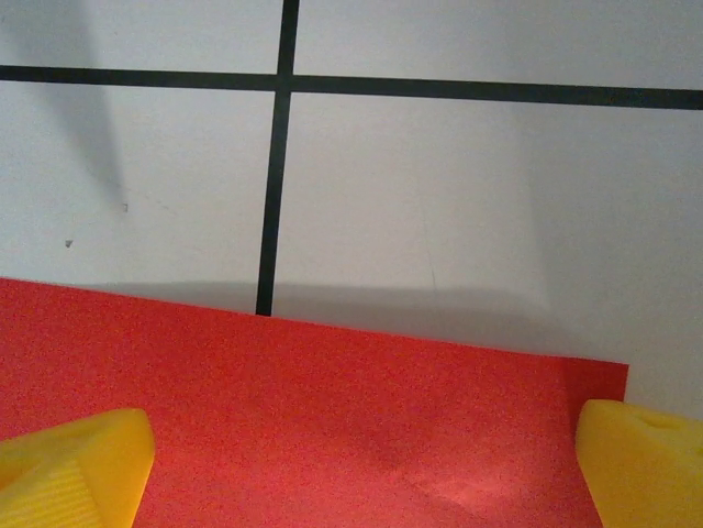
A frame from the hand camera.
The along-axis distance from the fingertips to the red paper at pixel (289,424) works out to 0.9 cm.
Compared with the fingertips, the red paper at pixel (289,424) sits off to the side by 1.7 cm left.
